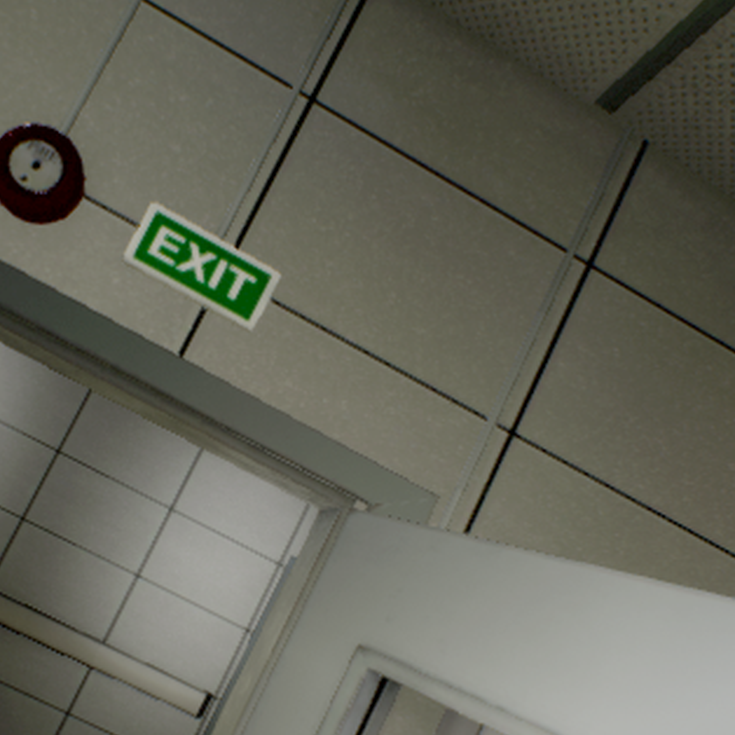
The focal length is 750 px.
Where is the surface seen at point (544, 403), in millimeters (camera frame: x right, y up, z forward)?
(427, -113, 2016)

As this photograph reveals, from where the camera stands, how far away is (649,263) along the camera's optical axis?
7.22ft

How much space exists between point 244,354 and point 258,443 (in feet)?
0.71

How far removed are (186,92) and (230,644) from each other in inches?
145

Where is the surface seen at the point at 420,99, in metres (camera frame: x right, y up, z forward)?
(0.10, 0.64, 2.09)

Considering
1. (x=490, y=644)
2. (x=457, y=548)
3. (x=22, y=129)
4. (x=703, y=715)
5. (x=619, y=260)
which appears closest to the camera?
(x=703, y=715)

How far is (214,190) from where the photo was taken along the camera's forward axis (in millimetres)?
1858

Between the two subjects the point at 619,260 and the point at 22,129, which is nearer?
the point at 22,129

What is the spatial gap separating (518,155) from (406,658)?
1.34 m

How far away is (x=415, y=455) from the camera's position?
1873mm

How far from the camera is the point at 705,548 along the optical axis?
6.81ft

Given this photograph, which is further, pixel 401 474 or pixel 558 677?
pixel 401 474

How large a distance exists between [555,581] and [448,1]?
4.92ft

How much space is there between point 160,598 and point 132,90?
350cm

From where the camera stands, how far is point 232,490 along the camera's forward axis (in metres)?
4.85

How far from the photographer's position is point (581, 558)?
77.0 inches

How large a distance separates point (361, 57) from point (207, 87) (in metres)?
0.40

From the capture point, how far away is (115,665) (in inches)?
169

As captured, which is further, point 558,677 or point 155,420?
point 155,420

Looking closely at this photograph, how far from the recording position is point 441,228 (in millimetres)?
2030

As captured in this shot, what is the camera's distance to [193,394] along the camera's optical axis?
171cm

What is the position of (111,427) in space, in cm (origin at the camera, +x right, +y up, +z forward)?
(-167, -39, 468)

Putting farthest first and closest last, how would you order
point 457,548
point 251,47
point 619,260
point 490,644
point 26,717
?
point 26,717, point 619,260, point 251,47, point 457,548, point 490,644
